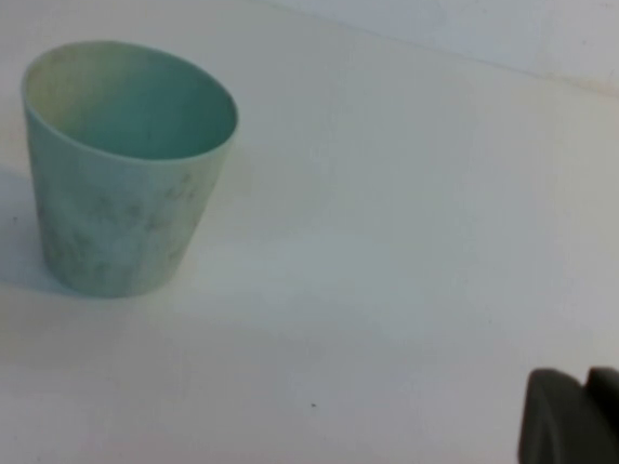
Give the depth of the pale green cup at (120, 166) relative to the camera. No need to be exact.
22 cm.
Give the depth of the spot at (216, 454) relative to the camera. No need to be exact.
25 cm.
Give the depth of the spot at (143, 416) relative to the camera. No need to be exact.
25 cm.
